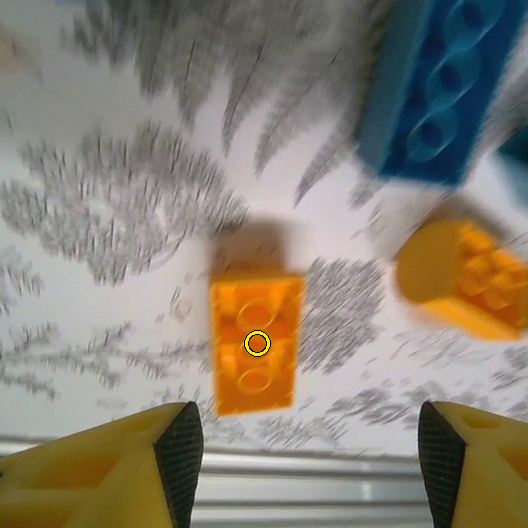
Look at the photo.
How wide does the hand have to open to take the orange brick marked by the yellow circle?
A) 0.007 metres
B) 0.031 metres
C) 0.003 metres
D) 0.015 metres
B
